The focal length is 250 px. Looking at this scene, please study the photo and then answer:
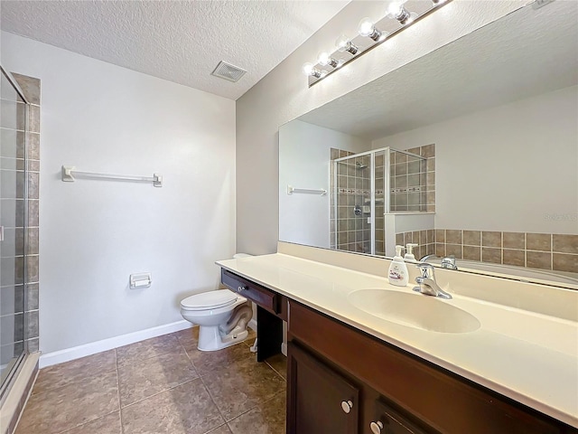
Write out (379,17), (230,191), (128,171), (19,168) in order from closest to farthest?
(379,17) < (19,168) < (128,171) < (230,191)

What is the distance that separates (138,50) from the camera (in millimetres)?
1848

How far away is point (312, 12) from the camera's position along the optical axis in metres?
1.51

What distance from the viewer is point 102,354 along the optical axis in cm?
197

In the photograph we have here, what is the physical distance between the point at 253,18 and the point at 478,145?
1483mm

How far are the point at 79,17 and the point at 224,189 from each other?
156 cm

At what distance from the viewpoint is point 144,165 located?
2178mm

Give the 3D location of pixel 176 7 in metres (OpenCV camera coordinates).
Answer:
(-0.67, -1.25, 1.47)

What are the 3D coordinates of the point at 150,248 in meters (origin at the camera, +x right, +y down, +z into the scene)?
(-1.25, 0.28, 2.22)

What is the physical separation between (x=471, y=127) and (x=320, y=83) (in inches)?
37.9

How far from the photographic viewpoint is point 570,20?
2.67 ft

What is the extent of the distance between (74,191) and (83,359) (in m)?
1.30

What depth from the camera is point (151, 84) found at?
2199 mm

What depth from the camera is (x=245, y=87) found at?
238cm

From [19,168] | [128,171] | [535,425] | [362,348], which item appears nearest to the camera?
[535,425]

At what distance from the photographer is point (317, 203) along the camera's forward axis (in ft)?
5.96

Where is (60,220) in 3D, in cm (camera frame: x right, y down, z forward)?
(-172, 2, 186)

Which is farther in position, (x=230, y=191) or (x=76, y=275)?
(x=230, y=191)

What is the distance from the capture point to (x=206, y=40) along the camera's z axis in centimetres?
174

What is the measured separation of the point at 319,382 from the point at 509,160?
1119 mm

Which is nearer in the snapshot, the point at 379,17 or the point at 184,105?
the point at 379,17

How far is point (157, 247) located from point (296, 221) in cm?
132
